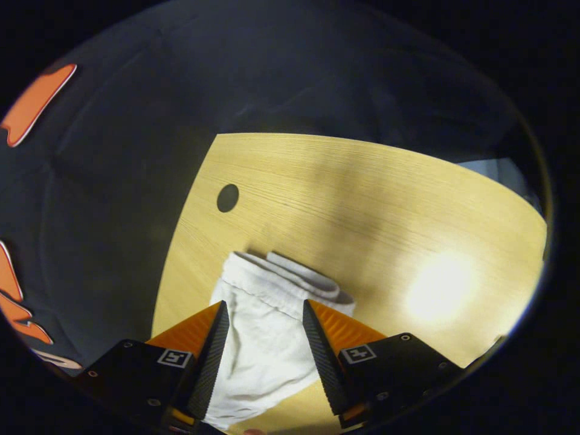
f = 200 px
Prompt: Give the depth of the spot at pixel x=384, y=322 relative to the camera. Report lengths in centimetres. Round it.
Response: 17

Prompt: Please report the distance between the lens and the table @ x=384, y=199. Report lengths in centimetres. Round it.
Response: 21

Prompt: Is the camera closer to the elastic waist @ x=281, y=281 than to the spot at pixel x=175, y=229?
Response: Yes

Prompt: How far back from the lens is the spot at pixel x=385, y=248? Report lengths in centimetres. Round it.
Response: 19

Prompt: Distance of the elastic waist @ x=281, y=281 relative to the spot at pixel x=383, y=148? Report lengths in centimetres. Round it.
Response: 23

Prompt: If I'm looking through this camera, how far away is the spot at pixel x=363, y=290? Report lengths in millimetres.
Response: 191

